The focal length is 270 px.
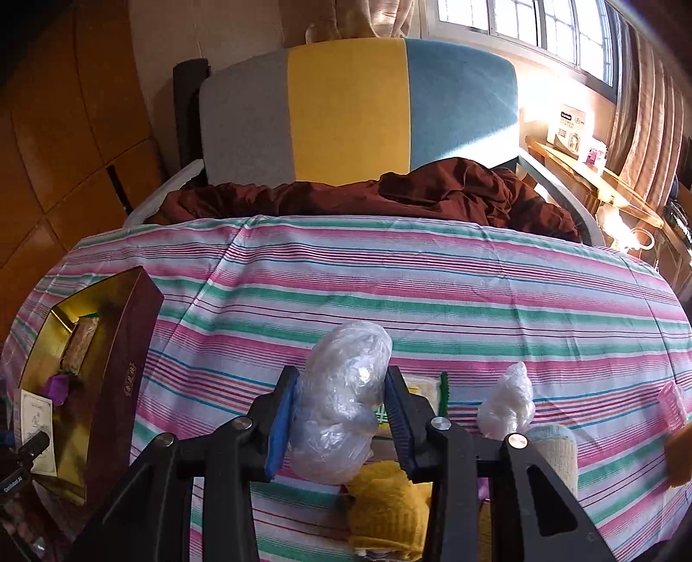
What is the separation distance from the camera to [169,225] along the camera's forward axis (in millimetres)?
456

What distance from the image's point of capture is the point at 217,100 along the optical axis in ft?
2.187

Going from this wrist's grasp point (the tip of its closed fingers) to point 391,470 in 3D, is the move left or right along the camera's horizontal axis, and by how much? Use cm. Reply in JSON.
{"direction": "right", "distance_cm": 2.8}

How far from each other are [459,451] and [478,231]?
1.119 ft

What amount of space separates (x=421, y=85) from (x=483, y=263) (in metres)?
0.661

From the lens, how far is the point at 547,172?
527 millimetres

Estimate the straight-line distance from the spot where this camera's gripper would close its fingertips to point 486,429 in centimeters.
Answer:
11.7

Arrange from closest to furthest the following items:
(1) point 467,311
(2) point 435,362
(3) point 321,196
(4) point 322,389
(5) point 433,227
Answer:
(4) point 322,389
(2) point 435,362
(1) point 467,311
(5) point 433,227
(3) point 321,196

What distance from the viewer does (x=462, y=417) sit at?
17.5 centimetres

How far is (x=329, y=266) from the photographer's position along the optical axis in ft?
0.963

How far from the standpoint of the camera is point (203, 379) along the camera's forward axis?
0.683 ft

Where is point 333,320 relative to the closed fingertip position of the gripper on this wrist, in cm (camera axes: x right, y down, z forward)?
(-0.7, -1.9, 11.5)

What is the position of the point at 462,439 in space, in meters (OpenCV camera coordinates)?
(0.036, 0.041, 0.065)

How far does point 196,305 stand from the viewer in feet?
0.887

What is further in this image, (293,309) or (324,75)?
(324,75)

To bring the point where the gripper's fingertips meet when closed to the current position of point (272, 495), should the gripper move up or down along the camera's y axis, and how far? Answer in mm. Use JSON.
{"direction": "down", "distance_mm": 98}

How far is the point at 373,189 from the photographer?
47.9 centimetres

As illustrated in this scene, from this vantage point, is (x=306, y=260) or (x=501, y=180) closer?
(x=306, y=260)

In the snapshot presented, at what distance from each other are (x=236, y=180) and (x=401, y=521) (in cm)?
102.3

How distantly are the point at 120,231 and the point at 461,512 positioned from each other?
2.348ft

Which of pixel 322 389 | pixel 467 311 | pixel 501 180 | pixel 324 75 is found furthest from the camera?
pixel 324 75

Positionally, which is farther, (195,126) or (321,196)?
(195,126)

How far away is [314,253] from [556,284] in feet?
1.014

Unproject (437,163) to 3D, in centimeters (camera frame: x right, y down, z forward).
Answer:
(19.1, -27.2, 44.5)

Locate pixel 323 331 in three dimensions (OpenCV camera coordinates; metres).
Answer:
(-0.015, 0.027, 0.237)

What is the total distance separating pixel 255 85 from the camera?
0.629 m

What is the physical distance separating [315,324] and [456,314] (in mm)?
136
